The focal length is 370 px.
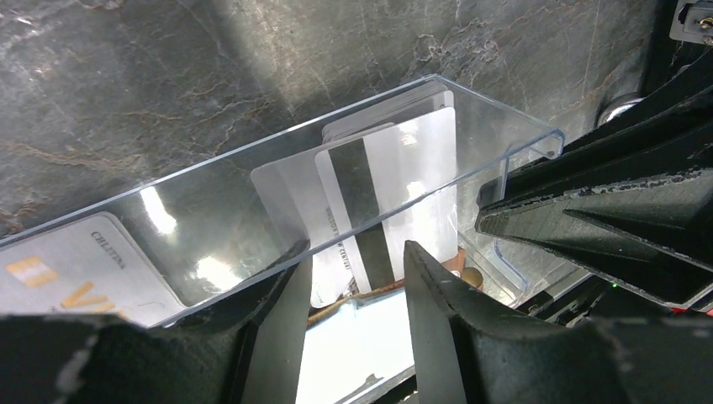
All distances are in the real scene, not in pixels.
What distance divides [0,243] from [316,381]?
0.578ft

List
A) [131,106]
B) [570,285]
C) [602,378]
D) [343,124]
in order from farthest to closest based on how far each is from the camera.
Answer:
[570,285], [343,124], [131,106], [602,378]

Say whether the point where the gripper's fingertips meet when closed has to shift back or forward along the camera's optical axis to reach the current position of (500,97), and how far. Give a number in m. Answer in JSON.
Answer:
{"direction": "forward", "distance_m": 0.031}

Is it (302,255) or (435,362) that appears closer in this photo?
(435,362)

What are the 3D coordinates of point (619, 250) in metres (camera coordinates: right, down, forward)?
(0.102, 0.019, 0.144)

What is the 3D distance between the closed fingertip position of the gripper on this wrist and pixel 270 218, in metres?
0.039

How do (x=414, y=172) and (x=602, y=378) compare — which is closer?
(x=602, y=378)

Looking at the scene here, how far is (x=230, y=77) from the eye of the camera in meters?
0.118

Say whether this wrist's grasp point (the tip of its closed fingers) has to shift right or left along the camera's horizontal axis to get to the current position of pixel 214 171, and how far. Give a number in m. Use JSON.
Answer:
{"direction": "left", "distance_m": 0.052}

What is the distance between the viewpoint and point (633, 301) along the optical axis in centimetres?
37.6

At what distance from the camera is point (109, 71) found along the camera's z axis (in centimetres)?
10.2

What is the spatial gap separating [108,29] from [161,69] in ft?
0.050

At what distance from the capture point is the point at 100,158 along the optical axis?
0.113 meters

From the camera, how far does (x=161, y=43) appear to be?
10.4cm

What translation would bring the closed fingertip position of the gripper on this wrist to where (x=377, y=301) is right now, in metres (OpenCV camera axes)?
(0.010, 0.037, 0.058)

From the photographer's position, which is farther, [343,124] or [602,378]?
[343,124]

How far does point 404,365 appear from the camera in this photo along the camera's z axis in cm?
27.8

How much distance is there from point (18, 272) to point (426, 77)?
162 mm

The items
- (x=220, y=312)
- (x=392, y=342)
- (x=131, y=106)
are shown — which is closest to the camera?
(x=220, y=312)

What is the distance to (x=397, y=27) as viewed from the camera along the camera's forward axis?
135 millimetres

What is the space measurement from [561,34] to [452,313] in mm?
164

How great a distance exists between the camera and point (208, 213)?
14.1 cm

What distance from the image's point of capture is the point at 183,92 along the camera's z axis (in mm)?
114

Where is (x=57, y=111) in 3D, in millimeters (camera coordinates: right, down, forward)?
(-86, -26, 102)

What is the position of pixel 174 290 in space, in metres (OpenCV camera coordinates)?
(-0.080, 0.037, 0.154)

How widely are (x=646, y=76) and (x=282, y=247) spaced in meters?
0.245
